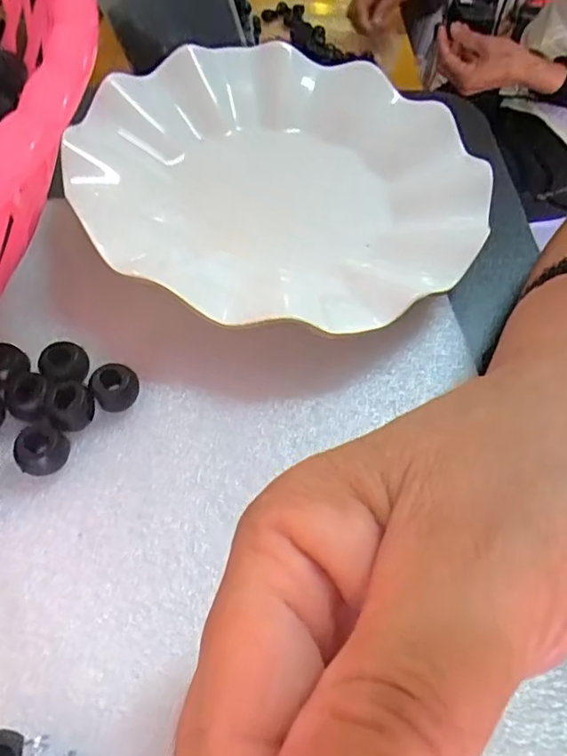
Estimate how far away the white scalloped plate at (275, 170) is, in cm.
29.1
